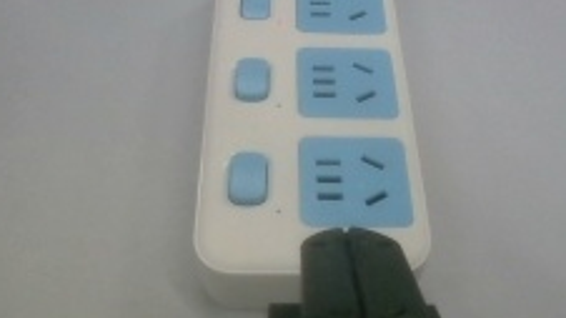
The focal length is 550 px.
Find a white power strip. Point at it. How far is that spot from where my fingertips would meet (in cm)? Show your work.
Where the fingertips would meet: pixel (340, 269), depth ≈ 11.2 cm
White power strip: pixel (311, 156), depth ≈ 17.7 cm
Forward = object depth − fingertip depth = 17.7 − 11.2 = 6.5 cm
Right of the fingertips ≈ -0.4 cm
Down from the fingertips ≈ -3.3 cm
Distance = √(forward² + right² + down²) = √(6.5² + (-0.4)² + (-3.3)²) = 7.3 cm
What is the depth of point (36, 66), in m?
0.232
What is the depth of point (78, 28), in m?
0.244
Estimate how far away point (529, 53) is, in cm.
24.9
